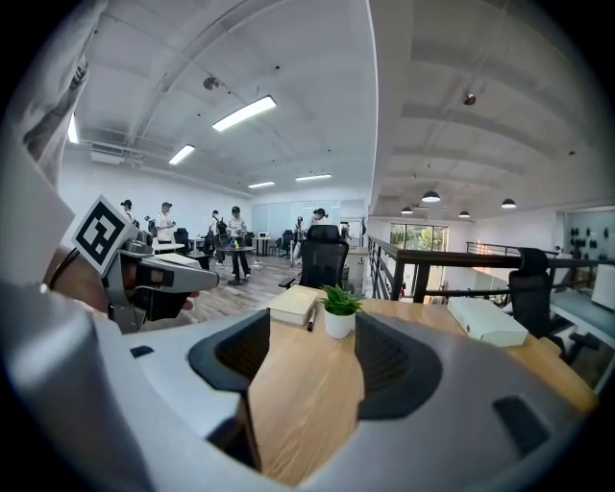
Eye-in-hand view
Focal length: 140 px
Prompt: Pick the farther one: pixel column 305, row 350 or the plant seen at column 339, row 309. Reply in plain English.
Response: Measured from the camera, the farther of pixel column 305, row 350 and the plant seen at column 339, row 309 is the plant seen at column 339, row 309.

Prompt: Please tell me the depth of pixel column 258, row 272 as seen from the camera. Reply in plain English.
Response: The range from the camera to pixel column 258, row 272 is 3.62 meters.

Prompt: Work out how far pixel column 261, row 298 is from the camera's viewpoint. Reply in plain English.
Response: The range from the camera to pixel column 261, row 298 is 2.22 meters.

